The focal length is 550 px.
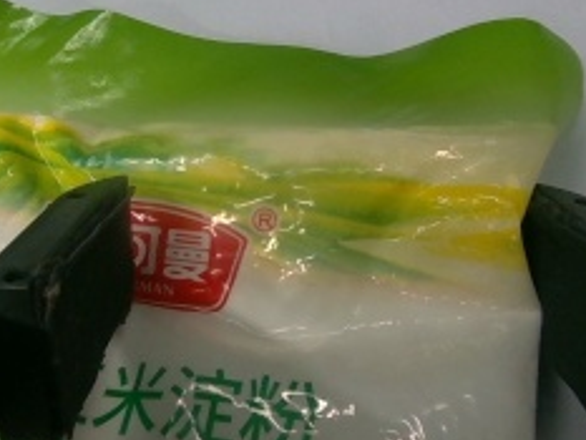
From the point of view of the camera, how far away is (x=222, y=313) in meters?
0.08

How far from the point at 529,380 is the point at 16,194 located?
8.8cm

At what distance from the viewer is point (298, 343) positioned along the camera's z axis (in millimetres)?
79

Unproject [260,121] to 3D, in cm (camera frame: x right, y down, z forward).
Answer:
(-0.6, -1.7, 9.6)

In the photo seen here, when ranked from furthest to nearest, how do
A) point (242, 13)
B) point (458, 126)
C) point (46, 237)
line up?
1. point (242, 13)
2. point (458, 126)
3. point (46, 237)

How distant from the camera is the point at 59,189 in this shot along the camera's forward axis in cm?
9.5

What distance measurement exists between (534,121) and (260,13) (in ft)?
0.27

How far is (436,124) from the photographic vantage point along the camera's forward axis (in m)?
0.09

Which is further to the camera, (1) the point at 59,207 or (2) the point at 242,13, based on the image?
(2) the point at 242,13

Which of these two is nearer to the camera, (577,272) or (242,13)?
(577,272)

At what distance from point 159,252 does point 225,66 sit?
0.04 m

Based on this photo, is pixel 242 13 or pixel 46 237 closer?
pixel 46 237

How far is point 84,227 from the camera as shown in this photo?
0.07 meters

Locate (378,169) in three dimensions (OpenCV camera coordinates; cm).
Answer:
(1.4, -0.8, 8.8)

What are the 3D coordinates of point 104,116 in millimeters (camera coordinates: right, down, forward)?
(-36, -20, 101)

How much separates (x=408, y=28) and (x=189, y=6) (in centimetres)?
6.1

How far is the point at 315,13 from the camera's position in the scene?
0.466 feet

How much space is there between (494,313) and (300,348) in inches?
1.10

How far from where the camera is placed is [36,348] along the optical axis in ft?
0.21

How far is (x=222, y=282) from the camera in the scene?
0.278ft

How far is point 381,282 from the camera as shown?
0.08 metres

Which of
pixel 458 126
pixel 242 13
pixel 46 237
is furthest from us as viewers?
pixel 242 13

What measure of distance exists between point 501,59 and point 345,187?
4.2 centimetres
